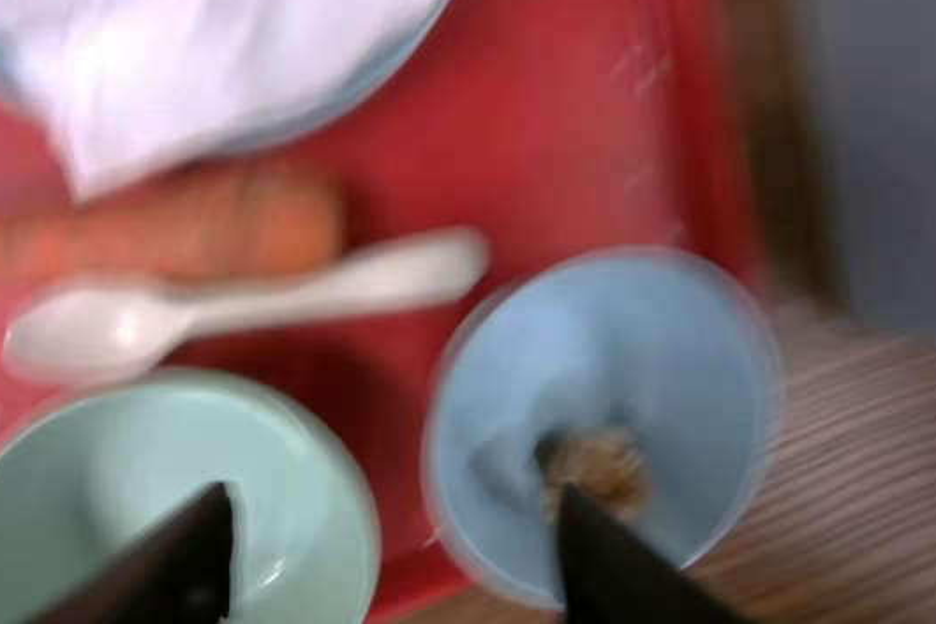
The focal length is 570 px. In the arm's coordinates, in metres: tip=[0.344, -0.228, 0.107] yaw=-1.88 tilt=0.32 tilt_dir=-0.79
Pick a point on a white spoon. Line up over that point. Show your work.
White spoon: pixel (240, 307)
Going straight down, the gripper lands at: (348, 345)
Gap right in the image ≈ -0.036 m
Gap up in the image ≈ 0.017 m
Image right, in the arm's axes = (cos(yaw), sin(yaw)) = (cos(-1.88), sin(-1.88)) = (-0.304, -0.953)
Image up, in the arm's axes = (-sin(yaw), cos(yaw)) = (0.953, -0.304)
Move = gap right · image right + gap up · image up = -0.036 · (-0.304, -0.953) + 0.017 · (0.953, -0.304) = (0.027, 0.029) m
New position = tip + move = (0.344, -0.228) + (0.027, 0.029) = (0.371, -0.199) m
Length of the move = √(0.027² + 0.029²) = 0.040 m
Lined up already (within 0.02 m)? 0.040 ≥ 0.02, so no
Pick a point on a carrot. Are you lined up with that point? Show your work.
Carrot: pixel (134, 238)
Going straight down, the gripper lands at: (348, 345)
Gap right in the image ≈ -0.063 m
Gap up in the image ≈ 0.041 m
Image right, in the arm's axes = (cos(yaw), sin(yaw)) = (cos(-1.88), sin(-1.88)) = (-0.304, -0.953)
Image up, in the arm's axes = (-sin(yaw), cos(yaw)) = (0.953, -0.304)
Move = gap right · image right + gap up · image up = -0.063 · (-0.304, -0.953) + 0.041 · (0.953, -0.304) = (0.058, 0.048) m
New position = tip + move = (0.344, -0.228) + (0.058, 0.048) = (0.402, -0.180) m
Length of the move = √(0.058² + 0.048²) = 0.075 m
Lined up (within 0.02 m)? 0.075 ≥ 0.02, so no
